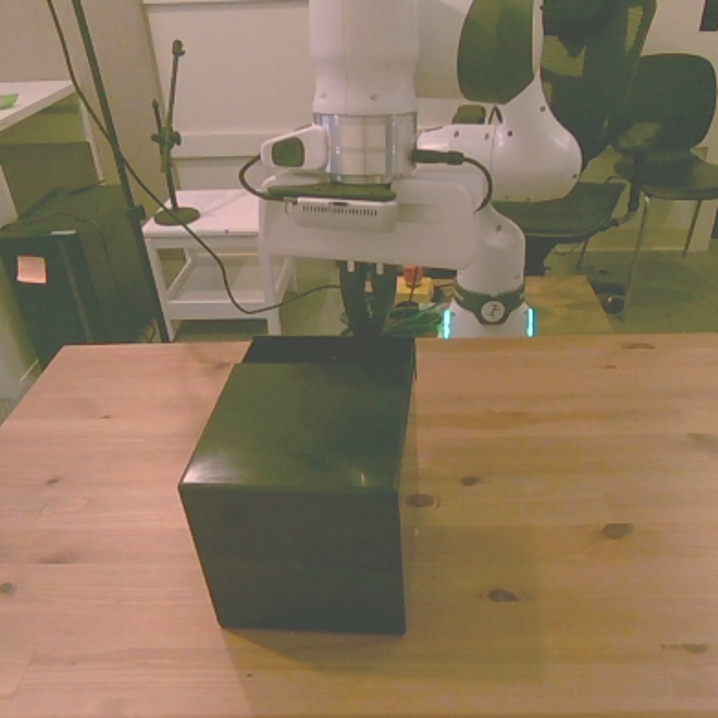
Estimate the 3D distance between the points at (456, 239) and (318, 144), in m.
0.14
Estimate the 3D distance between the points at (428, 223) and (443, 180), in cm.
3.7
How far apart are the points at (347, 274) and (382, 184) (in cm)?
9.2
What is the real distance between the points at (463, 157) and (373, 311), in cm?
15.8
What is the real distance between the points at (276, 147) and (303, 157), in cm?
2.8
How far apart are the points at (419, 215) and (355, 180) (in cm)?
6.1
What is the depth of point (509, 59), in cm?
58.1
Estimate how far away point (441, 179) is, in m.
0.59
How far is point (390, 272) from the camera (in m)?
0.64
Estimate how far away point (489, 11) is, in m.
0.57
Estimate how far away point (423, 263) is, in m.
0.62
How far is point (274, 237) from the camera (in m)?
0.65
